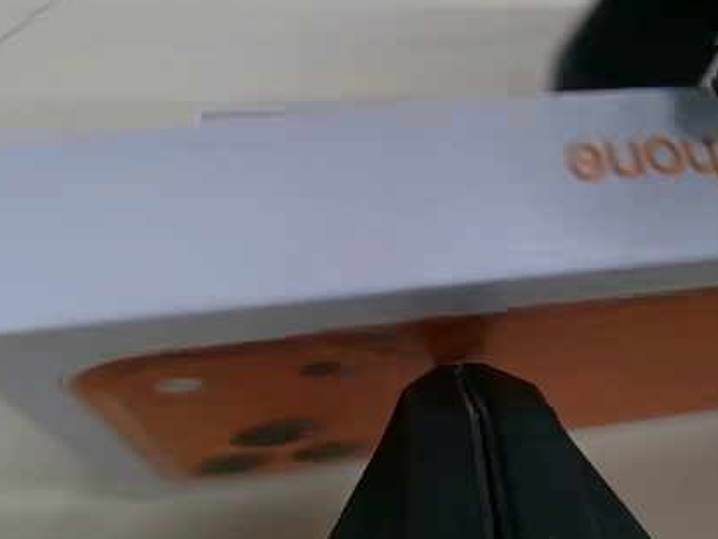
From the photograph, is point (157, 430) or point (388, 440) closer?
point (388, 440)

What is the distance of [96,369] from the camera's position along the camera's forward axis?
95mm

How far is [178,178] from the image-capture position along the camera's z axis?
9.3 centimetres

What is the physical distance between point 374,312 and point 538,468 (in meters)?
0.032

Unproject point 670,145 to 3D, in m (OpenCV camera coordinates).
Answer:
(0.045, -0.018, 0.097)

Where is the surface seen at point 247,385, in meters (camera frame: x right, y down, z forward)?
(-0.017, 0.018, 0.106)

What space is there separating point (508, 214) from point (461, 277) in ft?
0.038

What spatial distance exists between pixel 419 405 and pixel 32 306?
0.158 feet

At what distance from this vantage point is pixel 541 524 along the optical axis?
0.060 meters

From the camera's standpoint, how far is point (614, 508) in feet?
0.209

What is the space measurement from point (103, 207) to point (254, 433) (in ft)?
0.172

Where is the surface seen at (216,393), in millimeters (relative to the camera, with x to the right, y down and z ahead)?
(-22, 19, 107)

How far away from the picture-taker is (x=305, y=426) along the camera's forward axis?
0.124 meters

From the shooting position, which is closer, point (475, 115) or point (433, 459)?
point (433, 459)

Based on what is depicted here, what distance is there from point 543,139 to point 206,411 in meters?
0.067

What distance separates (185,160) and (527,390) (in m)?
0.054

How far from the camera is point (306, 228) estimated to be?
0.090m

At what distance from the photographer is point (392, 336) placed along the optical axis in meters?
0.097

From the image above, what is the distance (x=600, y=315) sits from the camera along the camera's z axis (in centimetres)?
10.1

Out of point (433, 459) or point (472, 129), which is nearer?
point (433, 459)

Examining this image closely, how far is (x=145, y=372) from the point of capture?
98mm
